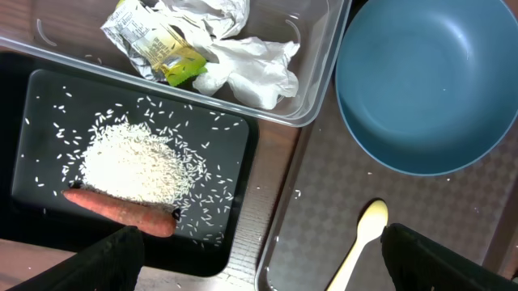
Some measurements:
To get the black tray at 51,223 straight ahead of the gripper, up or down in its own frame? Down.
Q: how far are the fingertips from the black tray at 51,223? Around 32.7 cm.
